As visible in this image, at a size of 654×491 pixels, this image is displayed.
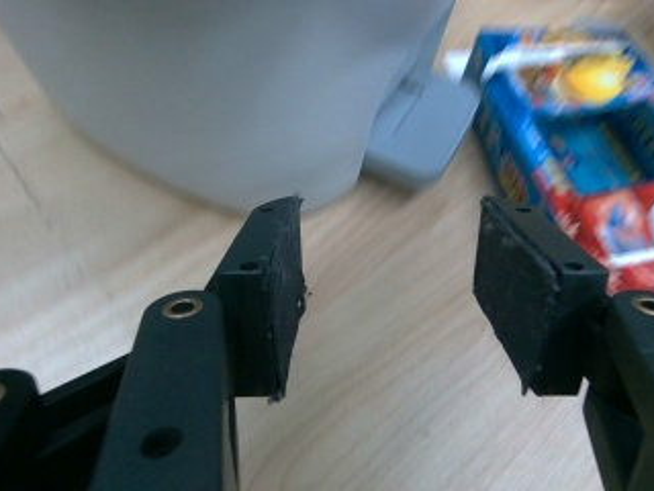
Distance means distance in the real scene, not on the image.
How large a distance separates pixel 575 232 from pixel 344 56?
11.5 centimetres

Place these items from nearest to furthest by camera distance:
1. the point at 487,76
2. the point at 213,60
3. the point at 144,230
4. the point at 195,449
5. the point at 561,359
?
the point at 195,449 → the point at 561,359 → the point at 213,60 → the point at 144,230 → the point at 487,76

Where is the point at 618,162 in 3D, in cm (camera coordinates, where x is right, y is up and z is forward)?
(16.3, 4.6, 23.5)

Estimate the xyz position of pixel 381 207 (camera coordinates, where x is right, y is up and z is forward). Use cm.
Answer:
(2.6, 1.8, 21.2)

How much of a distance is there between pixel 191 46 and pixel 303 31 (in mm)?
32

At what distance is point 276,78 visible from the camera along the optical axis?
0.136m

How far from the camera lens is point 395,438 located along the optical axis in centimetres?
16.1

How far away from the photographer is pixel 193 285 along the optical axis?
186 mm

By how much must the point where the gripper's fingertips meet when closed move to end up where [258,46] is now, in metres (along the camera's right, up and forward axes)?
(-0.037, 0.062, 0.013)

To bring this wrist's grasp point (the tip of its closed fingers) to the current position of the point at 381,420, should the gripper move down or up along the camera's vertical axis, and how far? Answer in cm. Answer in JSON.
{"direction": "down", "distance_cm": 5.9}

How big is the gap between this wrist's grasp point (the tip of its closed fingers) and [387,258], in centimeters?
8.7

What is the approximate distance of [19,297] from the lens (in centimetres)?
18.0

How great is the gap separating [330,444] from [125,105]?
141 millimetres

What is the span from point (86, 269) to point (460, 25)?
26.8cm

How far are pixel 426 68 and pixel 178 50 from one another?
0.133 meters

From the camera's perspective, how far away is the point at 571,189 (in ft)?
0.595

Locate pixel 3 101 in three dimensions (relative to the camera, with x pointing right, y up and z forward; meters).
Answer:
(-0.159, 0.071, 0.228)

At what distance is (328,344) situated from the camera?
0.581 ft

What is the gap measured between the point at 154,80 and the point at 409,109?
0.112m

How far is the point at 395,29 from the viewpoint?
13.6 centimetres

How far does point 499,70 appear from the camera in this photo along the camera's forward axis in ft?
0.717

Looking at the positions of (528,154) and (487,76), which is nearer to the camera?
(528,154)

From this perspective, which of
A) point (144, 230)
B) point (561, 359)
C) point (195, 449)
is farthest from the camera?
point (144, 230)

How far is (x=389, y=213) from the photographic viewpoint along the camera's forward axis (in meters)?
0.210

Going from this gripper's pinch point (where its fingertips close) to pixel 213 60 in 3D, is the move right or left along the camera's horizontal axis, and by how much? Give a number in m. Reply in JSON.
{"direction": "left", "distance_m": 0.051}

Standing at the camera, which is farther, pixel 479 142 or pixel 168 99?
pixel 479 142
